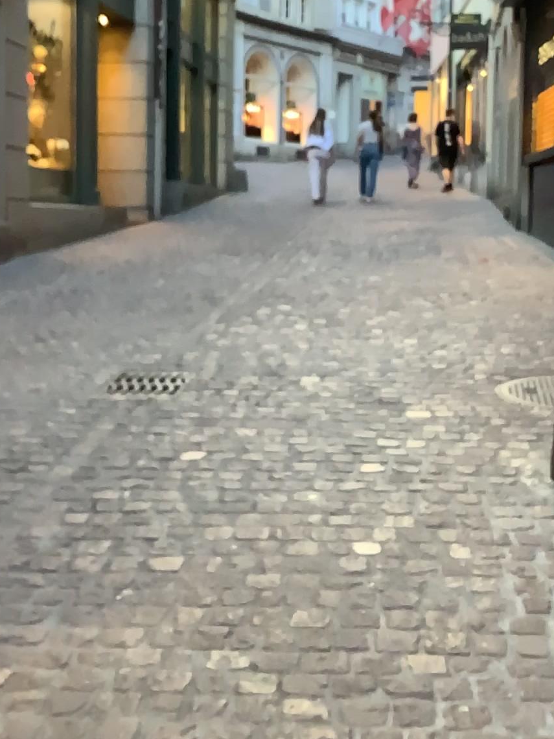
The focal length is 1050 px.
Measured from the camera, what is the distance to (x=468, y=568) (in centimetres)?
291

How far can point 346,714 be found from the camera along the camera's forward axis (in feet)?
7.34

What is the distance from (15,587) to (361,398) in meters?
2.15

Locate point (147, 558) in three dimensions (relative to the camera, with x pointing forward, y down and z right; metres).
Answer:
(3.02, 0.53, -0.36)

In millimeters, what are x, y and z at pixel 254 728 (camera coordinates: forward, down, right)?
(2194, 719, -44)

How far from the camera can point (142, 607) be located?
2.73 metres

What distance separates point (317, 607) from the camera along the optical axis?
2.71 metres

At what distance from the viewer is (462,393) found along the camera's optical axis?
4765mm

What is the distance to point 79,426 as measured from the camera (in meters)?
4.23

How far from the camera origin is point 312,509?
3355 mm

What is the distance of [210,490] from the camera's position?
140 inches

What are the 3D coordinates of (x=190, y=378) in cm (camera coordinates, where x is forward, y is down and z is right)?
(501, 4, -41)

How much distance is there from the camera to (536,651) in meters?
2.48
